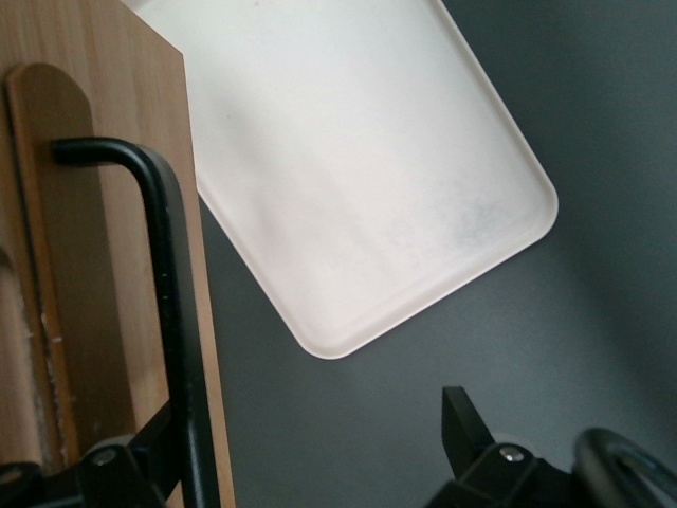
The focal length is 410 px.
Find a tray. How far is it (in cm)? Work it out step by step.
Pixel: (370, 177)
Edges: (206, 202), (466, 44)
Span in the image = sqrt((466 - 206)^2 + (202 - 44)^2) = 304 px
True span: about 26.9 cm
Depth = focal length * true span / span in the image = 410 * 26.9 / 304 = 36.3 cm
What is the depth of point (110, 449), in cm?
10.1
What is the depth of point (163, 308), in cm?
11.6
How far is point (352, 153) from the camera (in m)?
0.368
